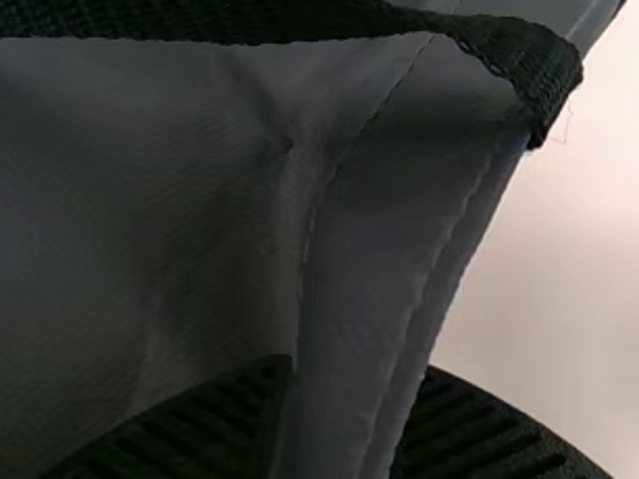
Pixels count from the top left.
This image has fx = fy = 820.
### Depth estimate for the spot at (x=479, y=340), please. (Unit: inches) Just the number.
15.5

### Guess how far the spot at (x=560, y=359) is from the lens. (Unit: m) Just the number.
0.411

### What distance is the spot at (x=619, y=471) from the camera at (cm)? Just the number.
40.8

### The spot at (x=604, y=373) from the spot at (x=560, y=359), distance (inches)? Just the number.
1.2

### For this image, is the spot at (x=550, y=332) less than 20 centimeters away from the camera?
No

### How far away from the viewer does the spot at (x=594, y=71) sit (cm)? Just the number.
47.5

